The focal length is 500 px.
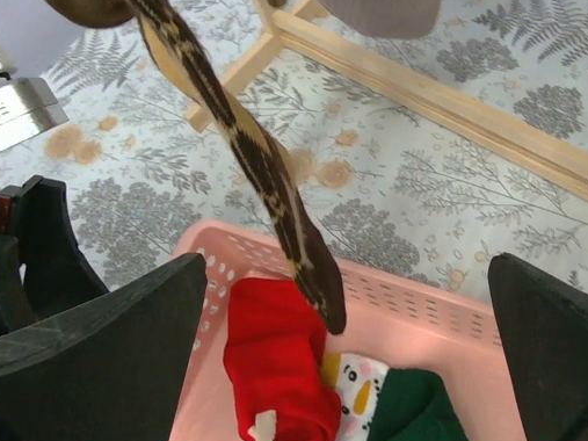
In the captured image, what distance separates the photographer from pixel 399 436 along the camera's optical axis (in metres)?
0.311

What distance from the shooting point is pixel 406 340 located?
366 mm

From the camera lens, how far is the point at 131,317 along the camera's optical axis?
10.6 centimetres

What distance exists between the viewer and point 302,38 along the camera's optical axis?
0.507 m

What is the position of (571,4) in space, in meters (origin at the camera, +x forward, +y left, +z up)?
(0.446, -0.265, 0.208)

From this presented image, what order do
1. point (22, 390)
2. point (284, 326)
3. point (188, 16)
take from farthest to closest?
point (188, 16) > point (284, 326) > point (22, 390)

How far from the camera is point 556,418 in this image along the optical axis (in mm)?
99

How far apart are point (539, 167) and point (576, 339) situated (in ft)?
1.086

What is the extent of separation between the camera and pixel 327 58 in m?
0.498

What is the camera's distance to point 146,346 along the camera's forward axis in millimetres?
114

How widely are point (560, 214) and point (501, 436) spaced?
0.559ft

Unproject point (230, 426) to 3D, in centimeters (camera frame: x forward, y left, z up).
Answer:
(38.2, 4.6, -15.2)

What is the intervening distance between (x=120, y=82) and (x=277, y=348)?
0.389 m

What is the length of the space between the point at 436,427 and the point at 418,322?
0.077 metres

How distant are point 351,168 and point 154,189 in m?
0.198

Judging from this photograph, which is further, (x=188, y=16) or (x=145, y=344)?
(x=188, y=16)

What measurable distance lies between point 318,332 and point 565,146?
230 mm

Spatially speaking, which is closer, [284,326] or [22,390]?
[22,390]

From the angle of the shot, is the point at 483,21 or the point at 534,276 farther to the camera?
the point at 483,21

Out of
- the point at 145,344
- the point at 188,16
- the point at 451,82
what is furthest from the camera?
the point at 188,16

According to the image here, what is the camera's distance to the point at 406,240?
40.1cm

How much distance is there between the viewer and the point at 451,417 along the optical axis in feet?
1.015

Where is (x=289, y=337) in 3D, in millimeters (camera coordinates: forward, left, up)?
(362, 2, -83)
